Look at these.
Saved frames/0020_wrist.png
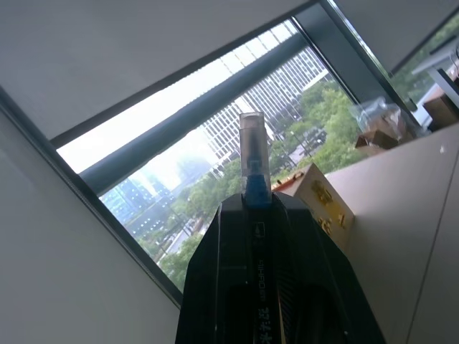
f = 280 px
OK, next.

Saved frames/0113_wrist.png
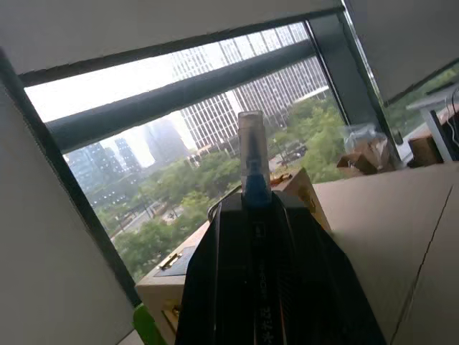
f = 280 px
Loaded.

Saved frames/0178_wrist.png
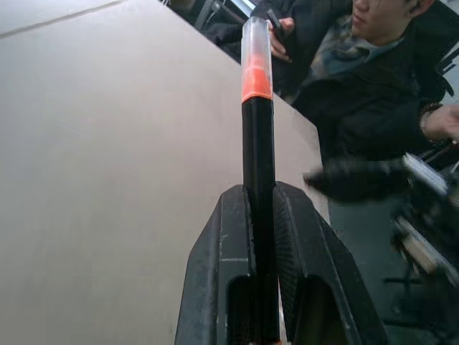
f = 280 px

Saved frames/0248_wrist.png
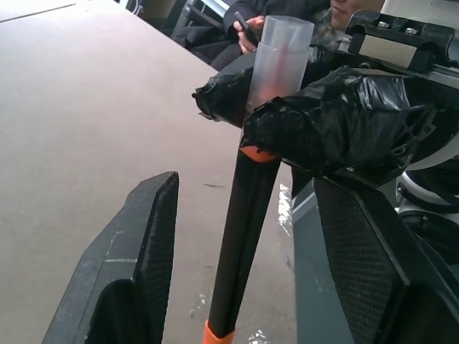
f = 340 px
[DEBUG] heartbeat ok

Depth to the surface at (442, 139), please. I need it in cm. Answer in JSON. {"value_cm": 12.1}
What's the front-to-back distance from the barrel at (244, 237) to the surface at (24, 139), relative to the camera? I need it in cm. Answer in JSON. {"value_cm": 13.8}
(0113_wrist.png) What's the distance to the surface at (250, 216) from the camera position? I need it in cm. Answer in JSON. {"value_cm": 8.3}
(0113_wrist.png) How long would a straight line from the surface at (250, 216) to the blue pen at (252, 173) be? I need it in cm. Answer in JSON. {"value_cm": 1.4}
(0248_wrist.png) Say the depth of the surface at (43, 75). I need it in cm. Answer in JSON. {"value_cm": 30.7}
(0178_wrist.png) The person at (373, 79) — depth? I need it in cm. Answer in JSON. {"value_cm": 82.0}
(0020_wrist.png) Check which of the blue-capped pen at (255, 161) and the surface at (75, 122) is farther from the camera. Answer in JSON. {"value": "surface at (75, 122)"}
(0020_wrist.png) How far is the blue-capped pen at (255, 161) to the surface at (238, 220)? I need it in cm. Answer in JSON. {"value_cm": 2.4}
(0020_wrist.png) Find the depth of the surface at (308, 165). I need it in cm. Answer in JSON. {"value_cm": 50.7}
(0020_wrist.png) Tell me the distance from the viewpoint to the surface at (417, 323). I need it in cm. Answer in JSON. {"value_cm": 26.2}
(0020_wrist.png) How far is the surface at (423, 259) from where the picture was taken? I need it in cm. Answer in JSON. {"value_cm": 32.2}
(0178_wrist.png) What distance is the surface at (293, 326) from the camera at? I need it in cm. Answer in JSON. {"value_cm": 6.2}
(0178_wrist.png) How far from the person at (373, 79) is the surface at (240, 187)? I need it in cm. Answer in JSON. {"value_cm": 88.0}
